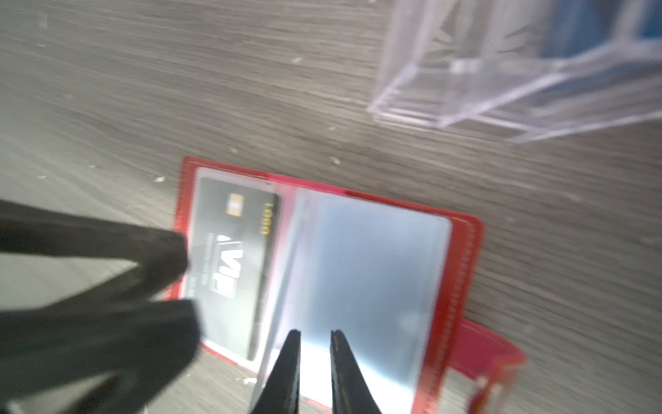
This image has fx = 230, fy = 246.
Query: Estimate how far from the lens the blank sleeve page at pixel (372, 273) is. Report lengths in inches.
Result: I'd say 4.1 inches.
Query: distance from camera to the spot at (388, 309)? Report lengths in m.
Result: Around 0.103 meters.
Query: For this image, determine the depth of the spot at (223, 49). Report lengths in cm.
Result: Estimated at 13.3 centimeters.
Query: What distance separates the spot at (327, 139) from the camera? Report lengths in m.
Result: 0.115 meters or so.
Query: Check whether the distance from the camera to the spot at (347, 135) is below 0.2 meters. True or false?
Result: True
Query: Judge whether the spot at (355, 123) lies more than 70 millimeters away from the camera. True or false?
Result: True
